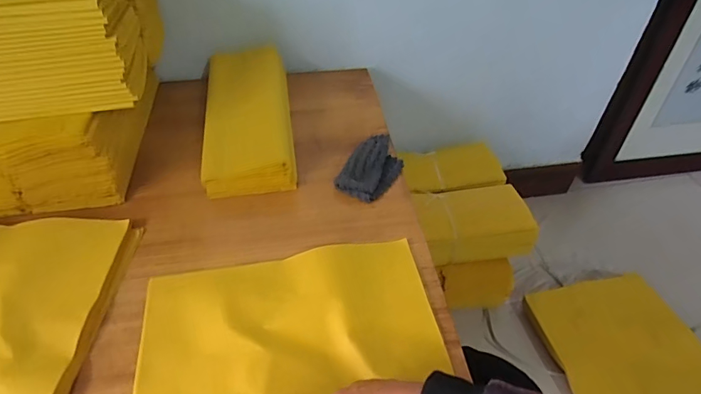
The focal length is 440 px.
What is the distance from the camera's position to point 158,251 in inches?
21.62

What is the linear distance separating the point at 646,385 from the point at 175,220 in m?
0.92

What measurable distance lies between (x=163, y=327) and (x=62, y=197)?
0.26 metres

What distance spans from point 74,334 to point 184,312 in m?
0.11

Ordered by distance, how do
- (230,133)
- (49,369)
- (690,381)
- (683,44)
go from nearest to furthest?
(49,369) → (230,133) → (690,381) → (683,44)

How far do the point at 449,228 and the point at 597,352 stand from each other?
409 millimetres

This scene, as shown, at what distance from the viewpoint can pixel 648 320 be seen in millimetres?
895

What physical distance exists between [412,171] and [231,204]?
47.6 cm

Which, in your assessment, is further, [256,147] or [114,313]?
[256,147]

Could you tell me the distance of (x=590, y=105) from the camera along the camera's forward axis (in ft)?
3.41

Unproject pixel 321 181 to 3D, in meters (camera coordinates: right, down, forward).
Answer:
(-0.042, -0.023, 0.636)

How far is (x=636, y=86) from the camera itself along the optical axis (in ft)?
3.46

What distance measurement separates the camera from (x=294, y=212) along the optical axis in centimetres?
59.7

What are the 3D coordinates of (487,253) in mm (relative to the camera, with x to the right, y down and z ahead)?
(263, 109, 839)

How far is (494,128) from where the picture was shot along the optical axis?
1194 millimetres

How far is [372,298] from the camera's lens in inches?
19.19

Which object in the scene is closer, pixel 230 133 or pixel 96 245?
pixel 96 245

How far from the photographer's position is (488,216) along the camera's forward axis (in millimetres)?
848

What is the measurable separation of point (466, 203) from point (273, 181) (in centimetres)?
42.2

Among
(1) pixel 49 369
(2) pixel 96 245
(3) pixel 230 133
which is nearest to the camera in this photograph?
(1) pixel 49 369

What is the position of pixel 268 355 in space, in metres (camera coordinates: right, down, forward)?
(-0.085, 0.164, 0.451)

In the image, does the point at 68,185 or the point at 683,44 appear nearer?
the point at 68,185

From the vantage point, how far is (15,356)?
1.434ft
